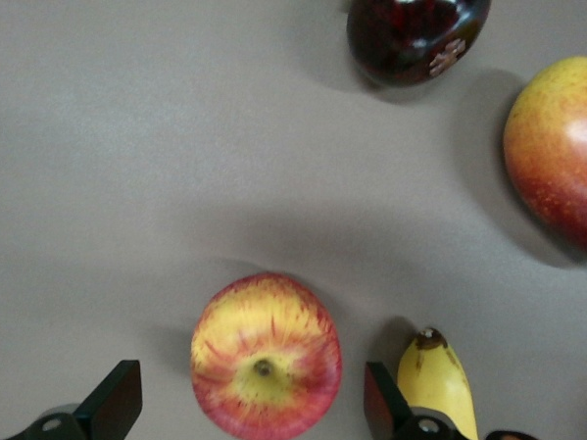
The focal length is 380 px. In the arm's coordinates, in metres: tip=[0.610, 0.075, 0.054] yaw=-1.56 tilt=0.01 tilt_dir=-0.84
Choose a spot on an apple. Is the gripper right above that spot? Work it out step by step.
Apple: pixel (266, 357)
Where the gripper would land: (252, 383)
Gap right in the image ≈ 0.005 m
Gap up in the image ≈ 0.012 m
Image right, in the arm's axes = (cos(yaw), sin(yaw)) = (cos(-1.56), sin(-1.56)) = (0.011, -1.000)
Image up, in the arm's axes = (-sin(yaw), cos(yaw)) = (1.000, 0.011)
Move = gap right × image right + gap up × image up = 0.005 × (0.011, -1.000) + 0.012 × (1.000, 0.011) = (0.012, -0.005) m
Goal = tip + move = (0.610, 0.075) + (0.012, -0.005) = (0.622, 0.070) m
Distance to move = √(0.012² + (-0.005)²) = 0.013 m
Lined up (within 0.02 m)? 0.013 < 0.02, so yes
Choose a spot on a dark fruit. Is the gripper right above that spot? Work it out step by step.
Dark fruit: pixel (413, 35)
Where the gripper would land: (252, 383)
Gap right in the image ≈ 0.070 m
Gap up in the image ≈ 0.147 m
Image right, in the arm's axes = (cos(yaw), sin(yaw)) = (cos(-1.56), sin(-1.56)) = (0.011, -1.000)
Image up, in the arm's axes = (-sin(yaw), cos(yaw)) = (1.000, 0.011)
Move = gap right × image right + gap up × image up = 0.070 × (0.011, -1.000) + 0.147 × (1.000, 0.011) = (0.148, -0.068) m
Goal = tip + move = (0.610, 0.075) + (0.148, -0.068) = (0.758, 0.007) m
Distance to move = √(0.148² + (-0.068)²) = 0.163 m
Lined up (within 0.02 m)? 0.163 ≥ 0.02, so no
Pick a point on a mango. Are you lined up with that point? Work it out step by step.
Mango: pixel (553, 147)
Where the gripper would land: (252, 383)
Gap right in the image ≈ 0.138 m
Gap up in the image ≈ 0.102 m
Image right, in the arm's axes = (cos(yaw), sin(yaw)) = (cos(-1.56), sin(-1.56)) = (0.011, -1.000)
Image up, in the arm's axes = (-sin(yaw), cos(yaw)) = (1.000, 0.011)
Move = gap right × image right + gap up × image up = 0.138 × (0.011, -1.000) + 0.102 × (1.000, 0.011) = (0.104, -0.137) m
Goal = tip + move = (0.610, 0.075) + (0.104, -0.137) = (0.714, -0.062) m
Distance to move = √(0.104² + (-0.137)²) = 0.172 m
Lined up (within 0.02 m)? 0.172 ≥ 0.02, so no
